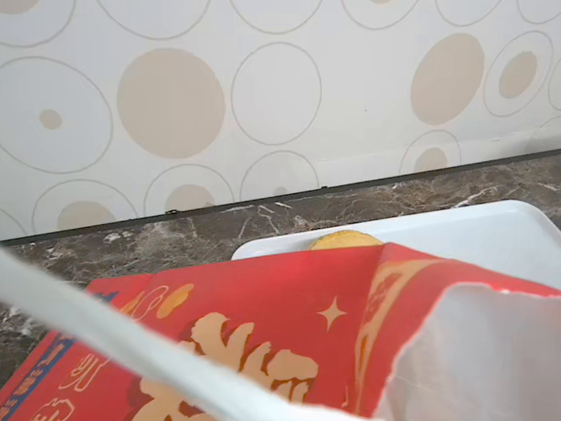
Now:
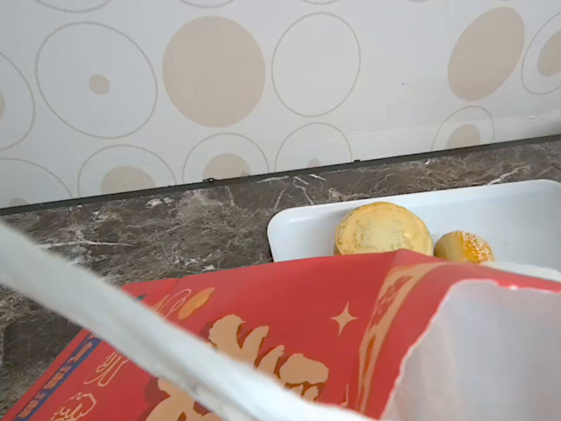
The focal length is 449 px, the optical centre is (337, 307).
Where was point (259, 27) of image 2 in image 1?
[215, 58]
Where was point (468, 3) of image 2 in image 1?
[426, 30]
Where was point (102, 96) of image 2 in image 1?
[55, 131]
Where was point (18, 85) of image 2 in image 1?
out of view
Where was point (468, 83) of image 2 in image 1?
[431, 108]
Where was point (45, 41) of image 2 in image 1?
out of view
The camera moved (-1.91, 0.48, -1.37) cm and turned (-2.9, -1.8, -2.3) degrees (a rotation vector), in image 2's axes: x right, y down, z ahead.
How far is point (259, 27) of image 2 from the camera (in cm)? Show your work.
In image 1: (215, 58)
Lens distortion: small, but non-square pixels can throw off triangulation
Estimated depth ≈ 44.9 cm
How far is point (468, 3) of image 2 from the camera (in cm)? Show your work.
In image 1: (426, 30)
Lens distortion: small, but non-square pixels can throw off triangulation
Estimated depth ≈ 50.5 cm
